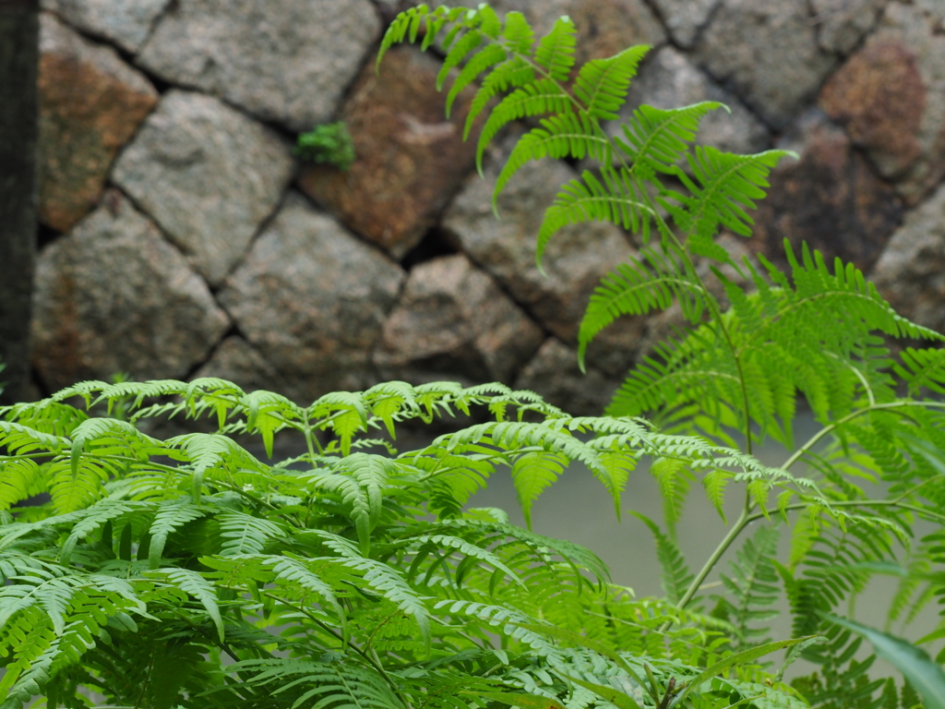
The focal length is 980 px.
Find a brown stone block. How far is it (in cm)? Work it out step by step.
Position in the image: (82, 119)
Edges: (67, 229), (89, 42)
Span in the image = √((89 − 67)² + (229 − 42)²) = 188 px
True span ≈ 35.4 cm
Depth = focal length × true span ÷ span in the image = 980 × 35.4 ÷ 188 = 184.5 cm
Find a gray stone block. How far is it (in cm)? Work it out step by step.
Position in the image: (312, 302)
Edges: (289, 196), (337, 389)
Span in the image = √((337 − 289)² + (389 − 196)²) = 199 px
True span ≈ 41.7 cm
Depth = focal length × true span ÷ span in the image = 980 × 41.7 ÷ 199 = 205.4 cm
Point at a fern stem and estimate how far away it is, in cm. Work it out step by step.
Position in the image: (714, 318)
Edges: (621, 156), (748, 454)
Span in the image = √((748 − 621)² + (454 − 156)²) = 324 px
True span ≈ 26.4 cm
Depth = focal length × true span ÷ span in the image = 980 × 26.4 ÷ 324 = 79.9 cm
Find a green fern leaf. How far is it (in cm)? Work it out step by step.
Position in the image: (639, 294)
Edges: (581, 319), (687, 273)
Span in the image = √((687 − 581)² + (319 − 273)²) = 116 px
True span ≈ 10.0 cm
Depth = focal length × true span ÷ span in the image = 980 × 10.0 ÷ 116 = 84.5 cm
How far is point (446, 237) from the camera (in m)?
2.16
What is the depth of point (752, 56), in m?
2.35
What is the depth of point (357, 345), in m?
2.10
